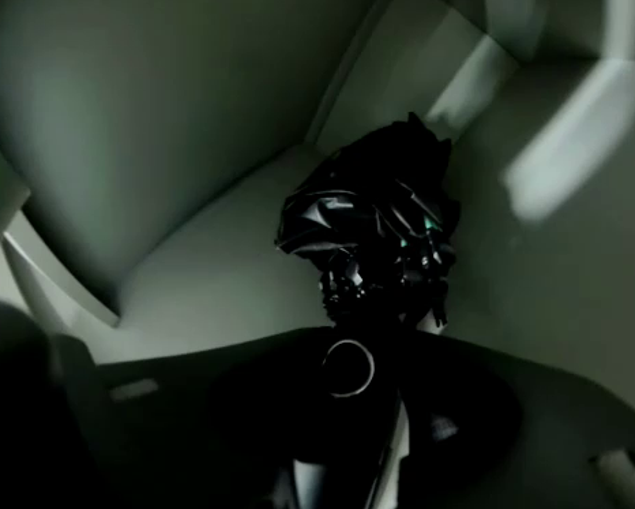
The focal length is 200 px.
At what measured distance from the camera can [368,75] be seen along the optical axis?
8.28 inches

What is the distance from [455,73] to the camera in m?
0.16

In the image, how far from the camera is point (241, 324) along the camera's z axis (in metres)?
0.15

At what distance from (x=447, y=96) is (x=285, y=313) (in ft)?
1.03

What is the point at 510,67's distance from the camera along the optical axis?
0.12 meters

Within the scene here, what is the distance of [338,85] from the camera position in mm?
233

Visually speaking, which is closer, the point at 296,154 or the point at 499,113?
the point at 499,113

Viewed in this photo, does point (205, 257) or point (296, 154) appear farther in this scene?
point (296, 154)

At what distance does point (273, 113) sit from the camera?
0.19 metres

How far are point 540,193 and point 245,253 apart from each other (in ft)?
0.73

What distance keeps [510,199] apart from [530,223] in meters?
0.03

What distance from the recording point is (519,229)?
83 mm

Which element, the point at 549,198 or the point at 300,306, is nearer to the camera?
the point at 549,198

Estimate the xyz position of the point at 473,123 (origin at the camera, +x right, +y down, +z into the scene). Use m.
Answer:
(0.200, -0.172, 0.186)

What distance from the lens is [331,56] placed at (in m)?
0.18

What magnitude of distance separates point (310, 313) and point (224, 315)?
66 millimetres

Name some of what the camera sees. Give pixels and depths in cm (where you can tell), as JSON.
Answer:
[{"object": "ring", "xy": [348, 367]}, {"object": "black folded umbrella", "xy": [368, 224], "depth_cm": 9.6}]

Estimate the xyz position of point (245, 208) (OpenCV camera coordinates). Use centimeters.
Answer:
(-7.2, -4.5, 20.3)
